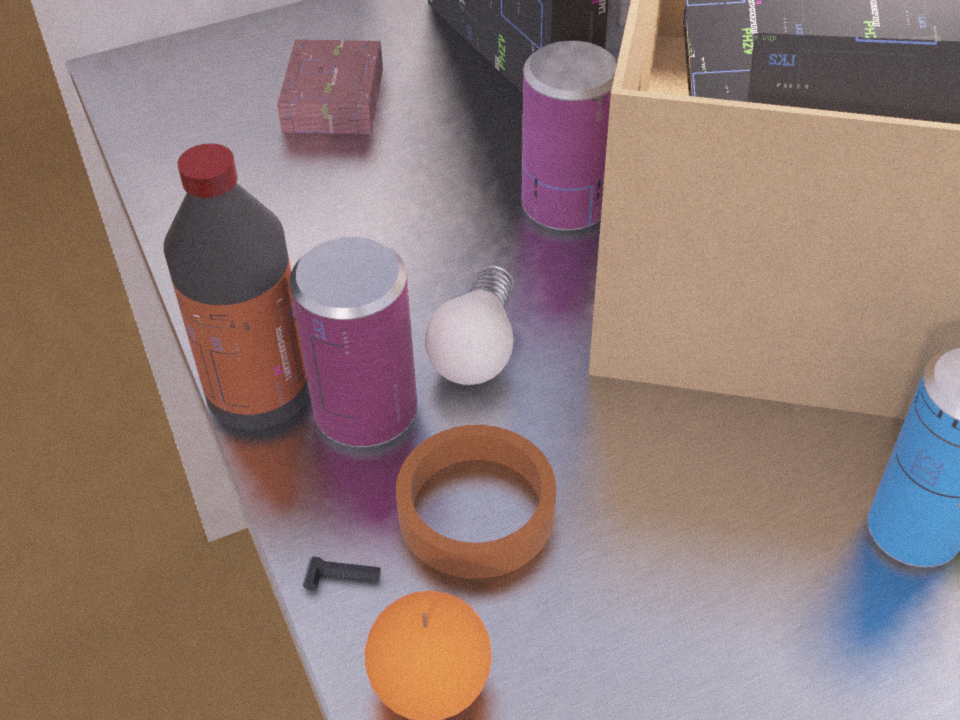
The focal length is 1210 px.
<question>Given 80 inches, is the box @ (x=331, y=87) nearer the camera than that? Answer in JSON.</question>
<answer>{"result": true}</answer>
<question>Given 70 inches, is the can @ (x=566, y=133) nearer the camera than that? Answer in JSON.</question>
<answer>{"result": true}</answer>
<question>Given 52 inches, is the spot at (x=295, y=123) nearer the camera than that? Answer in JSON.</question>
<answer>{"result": true}</answer>
